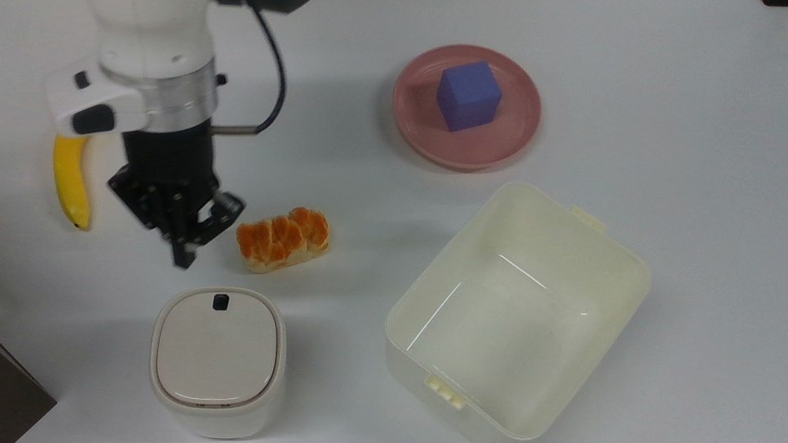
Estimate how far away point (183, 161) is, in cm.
59.4
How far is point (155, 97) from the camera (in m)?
0.54
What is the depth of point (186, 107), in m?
0.55
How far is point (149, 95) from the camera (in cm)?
53.7
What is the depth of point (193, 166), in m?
0.60
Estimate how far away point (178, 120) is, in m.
0.56
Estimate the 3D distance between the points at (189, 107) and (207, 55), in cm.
4.1
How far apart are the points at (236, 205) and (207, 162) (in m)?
0.05
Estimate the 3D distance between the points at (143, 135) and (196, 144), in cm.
4.1
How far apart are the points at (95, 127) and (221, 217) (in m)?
0.14
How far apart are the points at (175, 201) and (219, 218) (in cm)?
4.0
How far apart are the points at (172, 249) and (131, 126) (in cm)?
17.1
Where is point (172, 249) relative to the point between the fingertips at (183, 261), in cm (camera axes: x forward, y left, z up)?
-2.5, 0.6, 1.2
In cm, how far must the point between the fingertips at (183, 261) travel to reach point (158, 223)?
5.8
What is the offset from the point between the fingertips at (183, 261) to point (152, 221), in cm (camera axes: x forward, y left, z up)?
-4.1, 2.1, 3.7
